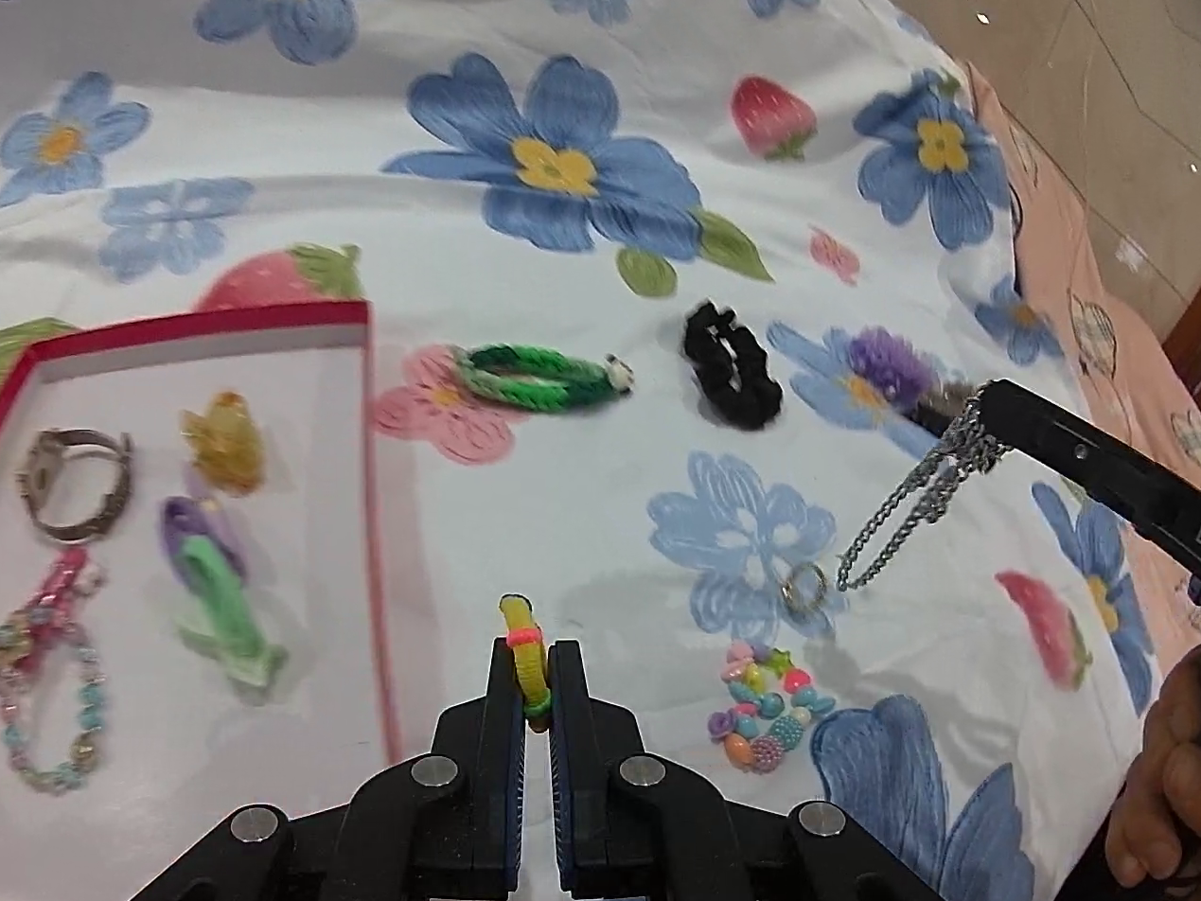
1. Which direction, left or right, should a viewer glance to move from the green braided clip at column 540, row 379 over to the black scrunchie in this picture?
right
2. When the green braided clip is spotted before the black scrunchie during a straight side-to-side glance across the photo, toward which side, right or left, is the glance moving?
right
